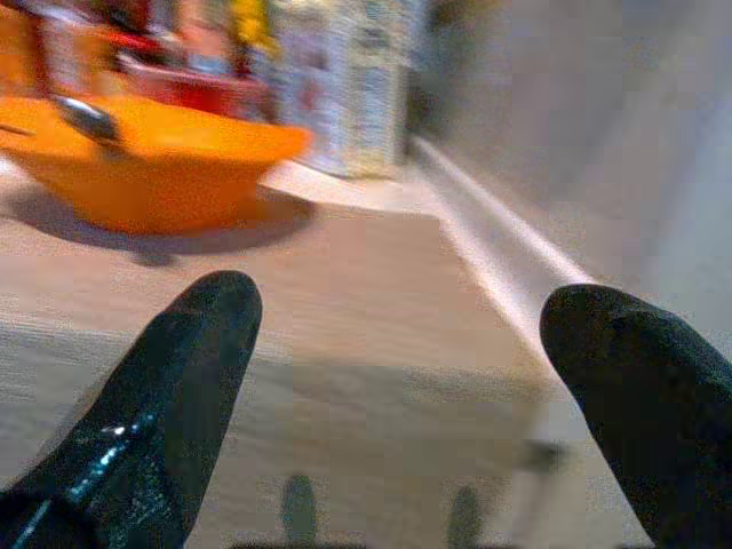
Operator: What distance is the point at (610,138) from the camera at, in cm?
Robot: 21.6 cm.
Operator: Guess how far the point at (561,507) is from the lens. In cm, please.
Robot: 24.3 cm.
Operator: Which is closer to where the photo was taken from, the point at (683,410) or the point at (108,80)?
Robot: The point at (683,410).
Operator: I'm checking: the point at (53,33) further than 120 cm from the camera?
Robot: Nope.
